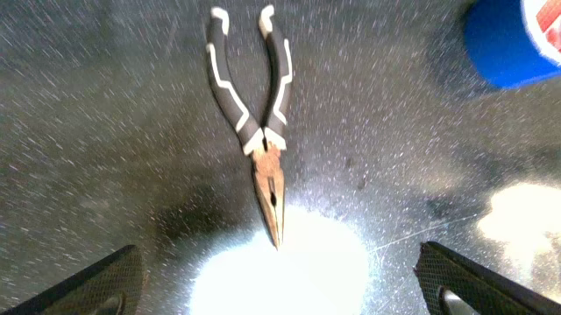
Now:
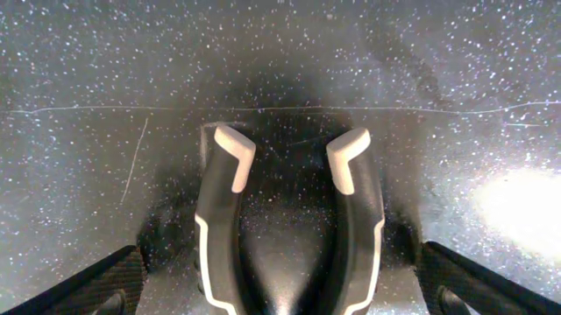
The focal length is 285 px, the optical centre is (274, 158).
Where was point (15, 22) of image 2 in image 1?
out of view
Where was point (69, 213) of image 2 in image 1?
[145, 71]
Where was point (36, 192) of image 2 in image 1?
[128, 62]
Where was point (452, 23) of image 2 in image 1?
out of view
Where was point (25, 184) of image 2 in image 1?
[123, 58]
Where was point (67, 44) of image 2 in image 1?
out of view
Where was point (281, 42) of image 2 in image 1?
out of view
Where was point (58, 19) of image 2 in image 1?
out of view
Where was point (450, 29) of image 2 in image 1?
out of view
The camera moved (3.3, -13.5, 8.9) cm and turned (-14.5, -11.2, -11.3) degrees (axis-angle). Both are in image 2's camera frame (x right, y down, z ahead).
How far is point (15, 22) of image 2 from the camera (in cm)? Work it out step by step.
Same point in image 1: out of view, so can't triangulate
Estimated depth ≈ 7.8 cm
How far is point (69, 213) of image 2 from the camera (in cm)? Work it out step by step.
Same point in image 1: (145, 71)
Lens distortion: small
With the camera's turn undone = (145, 71) rotated by (14.5, 11.2, 11.3) degrees = (223, -28)
Shift in y = -28 − 213 = -241 px
Pixels from centre = -28 − 158 = -186 px
Depth = (focal length × move down − pixels from centre × move ahead) ÷ shift = (285 × (-13.5) − (-186) × 8.9) ÷ (-241) = (-3847.5 − (-1655.4)) ÷ (-241) = -2192.1 ÷ (-241) = 9.1 cm
